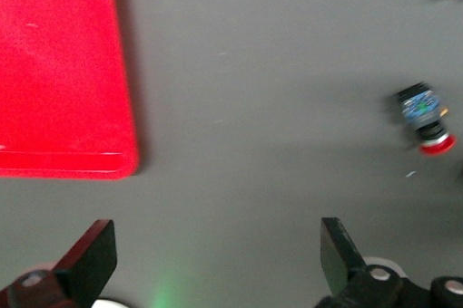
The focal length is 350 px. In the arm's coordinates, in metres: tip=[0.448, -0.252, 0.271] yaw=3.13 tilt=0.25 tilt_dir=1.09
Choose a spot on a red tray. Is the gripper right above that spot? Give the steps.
Red tray: at (40, 109)
Where the gripper would land: (258, 90)
Offset right in the image ~ -0.292 m
Offset up in the image ~ -0.028 m
Image right, in the arm's axes = (cos(yaw), sin(yaw)) = (cos(3.13), sin(3.13)) = (-1.000, 0.012)
Image up, in the arm's axes = (-sin(yaw), cos(yaw)) = (-0.012, -1.000)
Move = offset right * image right + offset up * image up = -0.292 * (-1.000, 0.012) + (-0.028) * (-0.012, -1.000) = (0.292, 0.024) m
Target = tip + move = (0.448, -0.252) + (0.292, 0.024) = (0.740, -0.228) m
Distance to move = sqrt(0.292**2 + 0.024**2) = 0.293 m
Lined up (within 0.02 m)? 0.293 >= 0.02, so no
